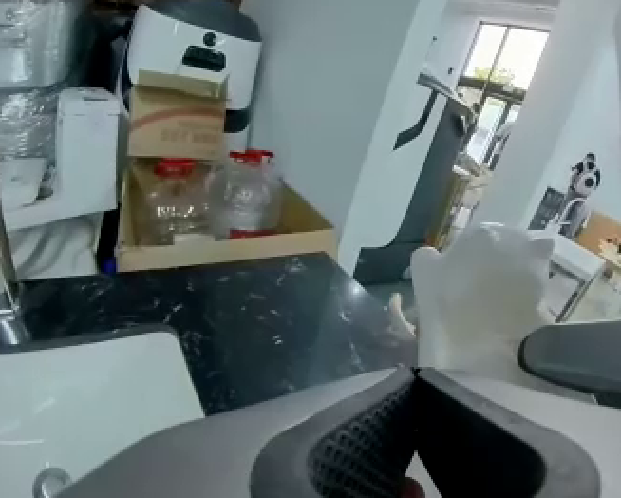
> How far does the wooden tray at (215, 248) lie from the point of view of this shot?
70.1 cm
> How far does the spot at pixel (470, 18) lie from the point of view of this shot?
469.5 cm
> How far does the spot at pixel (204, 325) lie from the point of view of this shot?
36.9 cm
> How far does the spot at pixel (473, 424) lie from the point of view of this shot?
6.5 cm
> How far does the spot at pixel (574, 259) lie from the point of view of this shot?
117.0 cm
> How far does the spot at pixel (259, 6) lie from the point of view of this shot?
143.3 cm
